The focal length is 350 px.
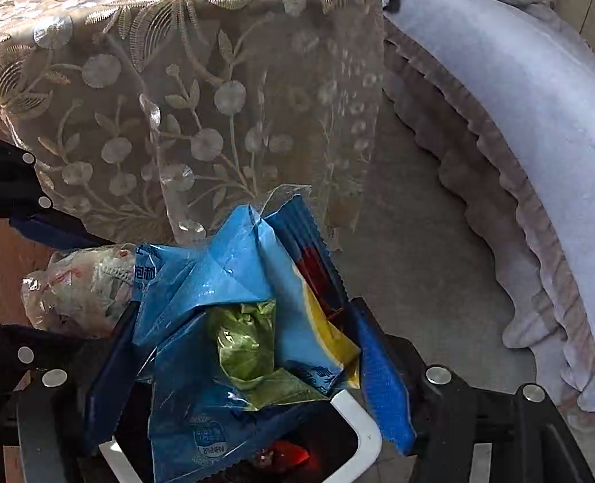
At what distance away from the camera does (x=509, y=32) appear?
64.8cm

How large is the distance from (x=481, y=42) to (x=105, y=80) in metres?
0.87

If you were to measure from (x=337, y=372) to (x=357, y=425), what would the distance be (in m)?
0.23

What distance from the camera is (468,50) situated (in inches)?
29.08

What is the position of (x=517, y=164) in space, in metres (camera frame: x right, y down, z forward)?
(0.486, -0.155, 0.647)

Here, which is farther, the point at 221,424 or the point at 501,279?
the point at 501,279

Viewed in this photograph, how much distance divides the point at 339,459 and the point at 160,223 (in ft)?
0.94

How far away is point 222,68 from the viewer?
20.3cm

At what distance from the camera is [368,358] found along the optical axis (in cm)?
9.5

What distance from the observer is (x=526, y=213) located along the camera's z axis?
2.050 ft

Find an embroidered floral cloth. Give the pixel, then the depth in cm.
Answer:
(179, 73), 18.8 cm

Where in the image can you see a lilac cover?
(564, 131)

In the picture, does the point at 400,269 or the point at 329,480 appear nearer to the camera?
the point at 329,480

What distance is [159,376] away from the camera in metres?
0.09

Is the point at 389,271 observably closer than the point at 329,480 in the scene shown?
No

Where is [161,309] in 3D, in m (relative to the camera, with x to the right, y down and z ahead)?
(-0.039, 0.020, 0.096)

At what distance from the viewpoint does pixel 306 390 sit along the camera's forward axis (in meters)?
0.10

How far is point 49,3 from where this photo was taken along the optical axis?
166mm

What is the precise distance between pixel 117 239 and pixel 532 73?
0.82 m
